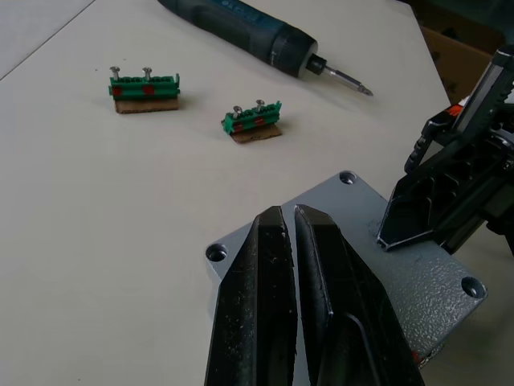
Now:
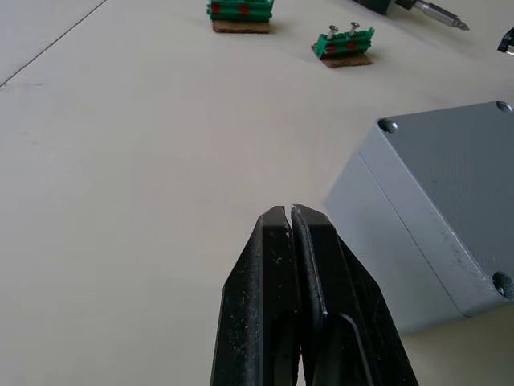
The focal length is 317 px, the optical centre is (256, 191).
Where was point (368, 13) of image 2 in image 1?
[280, 76]
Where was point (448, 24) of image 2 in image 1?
[354, 89]
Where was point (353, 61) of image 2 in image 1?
[264, 134]
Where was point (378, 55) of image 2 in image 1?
[289, 124]
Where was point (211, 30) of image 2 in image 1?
[115, 112]
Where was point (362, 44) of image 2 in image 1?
[270, 118]
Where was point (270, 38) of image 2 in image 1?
[179, 114]
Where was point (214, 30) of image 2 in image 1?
[118, 112]
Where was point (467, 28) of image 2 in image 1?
[371, 94]
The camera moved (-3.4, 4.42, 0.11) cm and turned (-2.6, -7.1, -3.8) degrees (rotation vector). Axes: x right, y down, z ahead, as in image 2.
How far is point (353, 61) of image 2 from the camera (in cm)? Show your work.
Same point in image 1: (264, 134)
Lens distortion: small
Without the rotation = (264, 134) rotated by (2.6, 7.1, 3.8) degrees = (308, 120)
Disparity in y = 120 − 61 = 59 px
Pixels from centre = 120 − 191 = -71 px
Depth = (focal length × move down − pixels from centre × move ahead) ÷ disparity = (317 × 4.42 − (-71) × 0.11) ÷ 59 = (1401.14 − (-7.81)) ÷ 59 = 1408.95 ÷ 59 = 23.9 cm
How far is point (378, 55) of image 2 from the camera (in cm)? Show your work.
Same point in image 1: (289, 124)
Lens distortion: small
Without the rotation = (289, 124) rotated by (2.6, 7.1, 3.8) degrees = (335, 111)
Disparity in y = 111 − 55 = 56 px
Pixels from centre = 111 − 191 = -80 px
Depth = (focal length × move down − pixels from centre × move ahead) ÷ disparity = (317 × 4.42 − (-80) × 0.11) ÷ 56 = (1401.14 − (-8.8)) ÷ 56 = 1409.94 ÷ 56 = 25.2 cm
